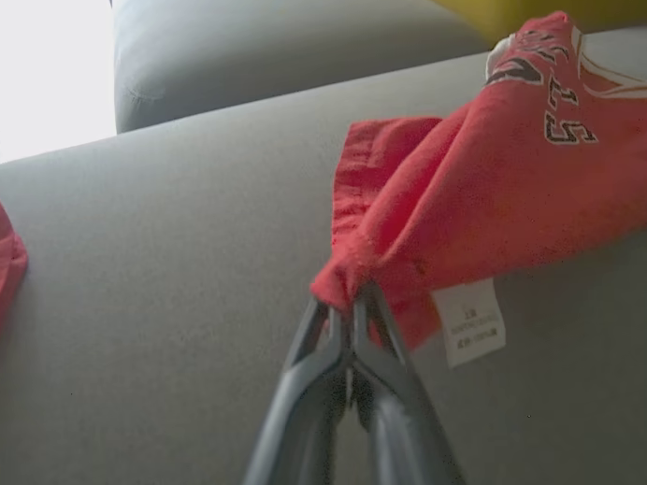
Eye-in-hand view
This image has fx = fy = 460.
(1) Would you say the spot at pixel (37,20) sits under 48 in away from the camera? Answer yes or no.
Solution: No.
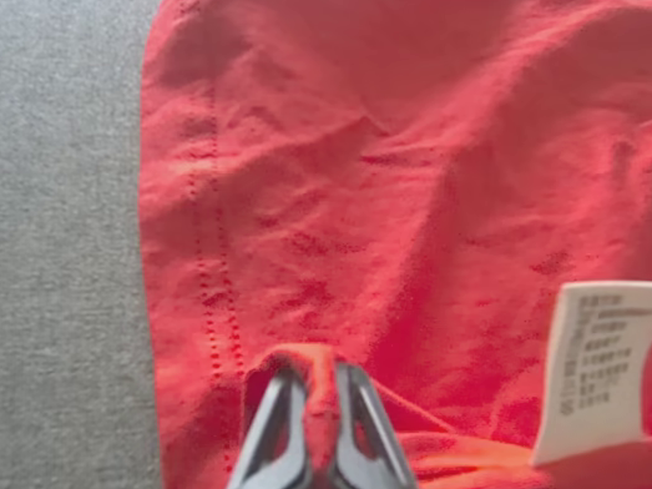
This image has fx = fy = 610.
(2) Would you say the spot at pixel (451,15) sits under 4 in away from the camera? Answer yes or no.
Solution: No.
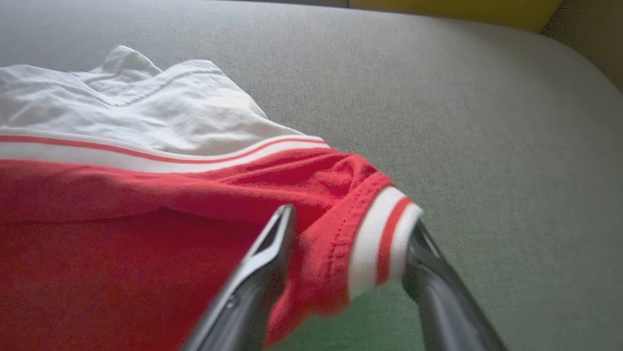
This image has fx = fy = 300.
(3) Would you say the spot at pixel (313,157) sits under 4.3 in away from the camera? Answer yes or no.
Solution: No.
